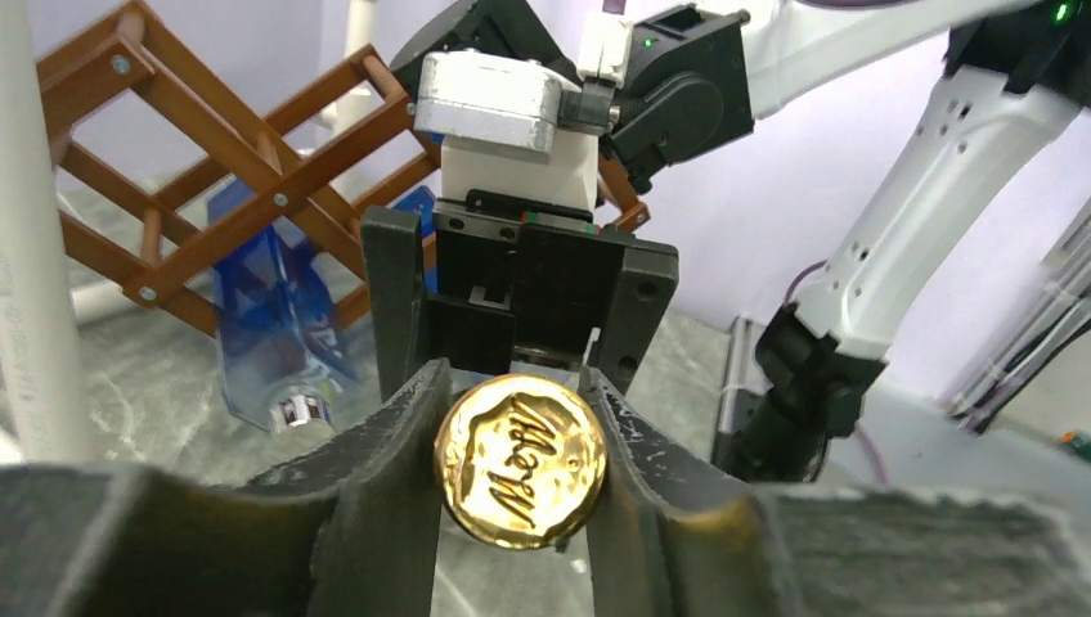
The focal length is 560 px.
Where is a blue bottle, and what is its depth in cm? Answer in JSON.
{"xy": [286, 366], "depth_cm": 32.8}
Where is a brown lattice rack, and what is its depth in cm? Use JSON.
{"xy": [122, 57], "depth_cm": 28.3}
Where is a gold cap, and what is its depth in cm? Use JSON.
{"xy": [520, 446], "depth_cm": 8.9}
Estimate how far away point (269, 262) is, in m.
0.406
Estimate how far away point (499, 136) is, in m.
0.163
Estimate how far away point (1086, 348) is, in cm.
65.6
